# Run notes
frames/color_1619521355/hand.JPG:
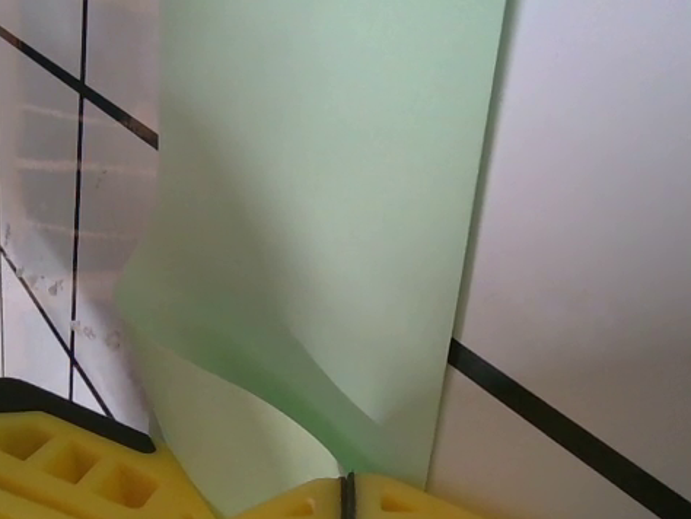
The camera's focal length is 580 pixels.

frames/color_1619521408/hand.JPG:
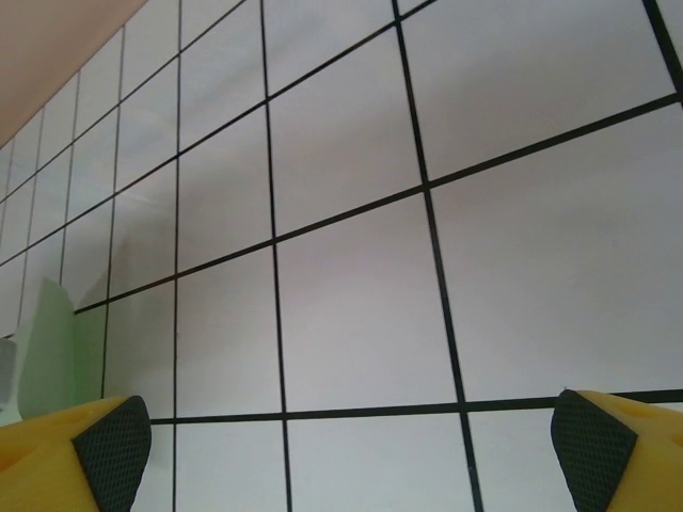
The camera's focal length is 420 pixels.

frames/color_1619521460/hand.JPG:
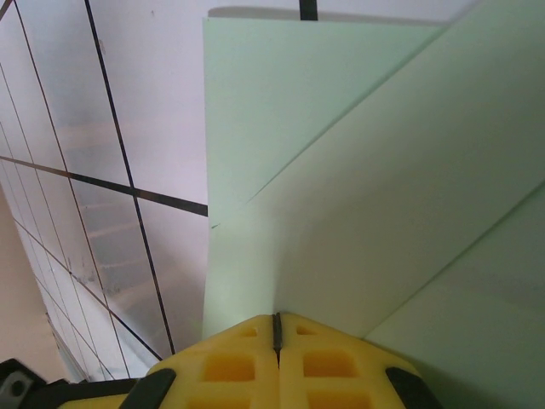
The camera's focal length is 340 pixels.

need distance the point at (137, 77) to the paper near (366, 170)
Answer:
Approx. 87mm.
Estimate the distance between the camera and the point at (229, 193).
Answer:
Approx. 94mm.
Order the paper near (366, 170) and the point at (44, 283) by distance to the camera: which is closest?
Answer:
The paper near (366, 170).
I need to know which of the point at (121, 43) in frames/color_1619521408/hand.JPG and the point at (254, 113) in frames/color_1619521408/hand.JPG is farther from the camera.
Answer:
The point at (121, 43) in frames/color_1619521408/hand.JPG.
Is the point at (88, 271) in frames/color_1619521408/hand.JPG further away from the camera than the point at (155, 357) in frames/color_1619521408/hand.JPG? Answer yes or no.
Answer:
Yes.
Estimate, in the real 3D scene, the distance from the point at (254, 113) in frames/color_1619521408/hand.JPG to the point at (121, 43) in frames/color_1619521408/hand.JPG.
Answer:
Approx. 264mm.
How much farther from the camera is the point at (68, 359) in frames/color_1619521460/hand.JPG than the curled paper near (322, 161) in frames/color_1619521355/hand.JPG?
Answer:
465mm.
